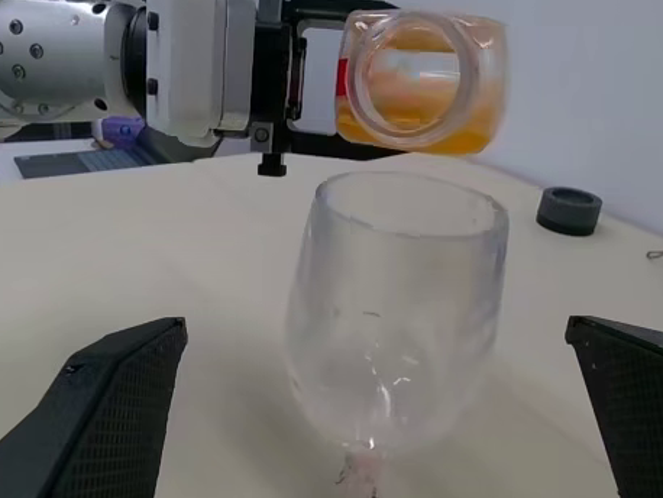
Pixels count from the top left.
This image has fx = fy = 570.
What is the depth value of point column 476, row 112?
0.205 meters
Compare the depth of the drink at column 421, row 120 and point column 246, row 129. Which is farther?
Point column 246, row 129
Going by depth from the camera, is point column 181, row 68 the nearer one relative to point column 109, row 25?
Yes
I need to know which of point column 274, row 135 and point column 484, row 452 is farther from the camera.
Point column 484, row 452
distance from camera to point column 264, row 38?
0.226 meters
What's the distance between point column 246, row 129 and the drink at column 421, row 120?
0.074 meters
